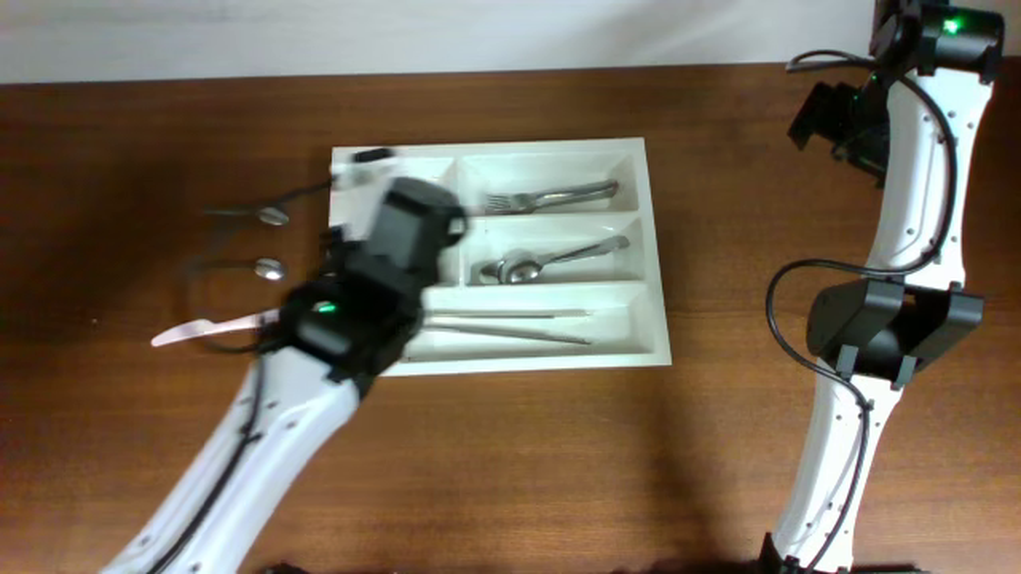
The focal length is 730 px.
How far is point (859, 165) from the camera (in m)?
0.78
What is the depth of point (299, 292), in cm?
51.6
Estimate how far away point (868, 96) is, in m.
0.69
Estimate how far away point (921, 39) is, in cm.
59.0
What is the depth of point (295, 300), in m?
0.51
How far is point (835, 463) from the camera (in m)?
0.66
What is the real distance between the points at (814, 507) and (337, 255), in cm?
49.1
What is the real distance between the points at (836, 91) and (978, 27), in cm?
19.4
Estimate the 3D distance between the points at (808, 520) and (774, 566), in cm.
6.5
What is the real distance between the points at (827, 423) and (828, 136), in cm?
30.8
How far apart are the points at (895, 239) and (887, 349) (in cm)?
10.4
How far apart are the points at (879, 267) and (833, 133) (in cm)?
23.4
